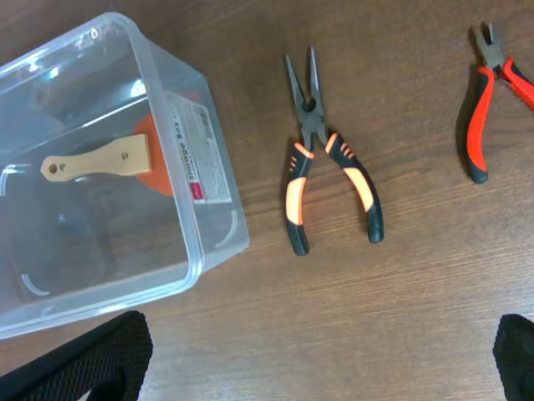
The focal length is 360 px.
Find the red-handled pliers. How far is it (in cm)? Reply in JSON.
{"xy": [498, 66], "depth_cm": 25.4}
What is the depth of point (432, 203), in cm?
27.9
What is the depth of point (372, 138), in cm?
28.8
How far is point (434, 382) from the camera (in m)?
0.284
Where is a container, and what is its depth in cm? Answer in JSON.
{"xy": [91, 245], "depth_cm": 36.7}
